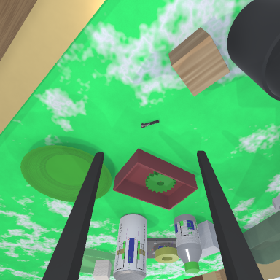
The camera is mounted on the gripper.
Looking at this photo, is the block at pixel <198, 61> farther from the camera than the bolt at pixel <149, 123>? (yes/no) no
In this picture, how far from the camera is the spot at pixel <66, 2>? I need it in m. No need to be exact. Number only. 0.88
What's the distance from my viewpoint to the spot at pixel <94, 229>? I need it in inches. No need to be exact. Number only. 20
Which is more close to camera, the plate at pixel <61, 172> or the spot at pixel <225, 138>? spot at pixel <225, 138>
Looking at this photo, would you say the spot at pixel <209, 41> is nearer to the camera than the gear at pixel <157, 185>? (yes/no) yes
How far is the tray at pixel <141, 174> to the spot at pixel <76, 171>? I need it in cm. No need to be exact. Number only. 12
